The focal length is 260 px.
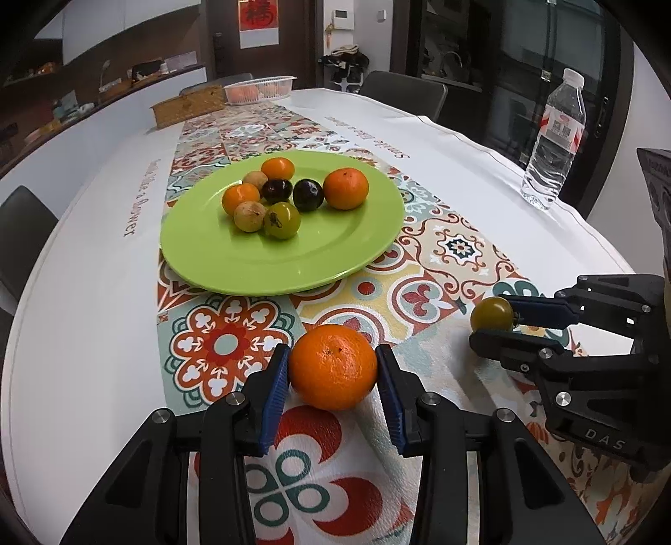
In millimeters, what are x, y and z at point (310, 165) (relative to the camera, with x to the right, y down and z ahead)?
(-26, -137, 272)

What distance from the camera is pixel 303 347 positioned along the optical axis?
0.106 metres

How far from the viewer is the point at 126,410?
0.111m

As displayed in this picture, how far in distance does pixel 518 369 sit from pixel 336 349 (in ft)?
0.300

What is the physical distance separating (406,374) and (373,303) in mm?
77

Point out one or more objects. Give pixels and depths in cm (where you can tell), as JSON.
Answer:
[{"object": "wicker box", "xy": [188, 105], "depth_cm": 60.7}, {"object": "green tomato", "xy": [282, 220], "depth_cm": 18.4}, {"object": "white basket", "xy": [260, 87], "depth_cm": 64.7}, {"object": "green plate", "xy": [335, 251], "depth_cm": 17.8}, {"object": "orange", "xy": [333, 367], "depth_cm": 9.9}, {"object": "water bottle", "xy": [553, 138]}]

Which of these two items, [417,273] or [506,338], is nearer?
[506,338]

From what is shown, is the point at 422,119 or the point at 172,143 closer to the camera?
the point at 172,143

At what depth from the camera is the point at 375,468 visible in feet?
0.339

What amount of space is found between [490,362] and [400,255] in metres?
0.106

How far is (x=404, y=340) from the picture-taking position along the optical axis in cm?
15.1

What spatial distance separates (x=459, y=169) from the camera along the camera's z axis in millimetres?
322

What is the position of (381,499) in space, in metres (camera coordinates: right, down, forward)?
(0.024, 0.105, 0.092)

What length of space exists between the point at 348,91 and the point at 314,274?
7.072 ft

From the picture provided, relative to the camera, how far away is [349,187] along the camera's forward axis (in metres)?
0.206

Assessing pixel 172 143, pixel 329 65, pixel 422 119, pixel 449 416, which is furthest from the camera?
pixel 329 65

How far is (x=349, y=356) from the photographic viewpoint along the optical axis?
10.3 cm

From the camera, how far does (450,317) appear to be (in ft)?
0.526
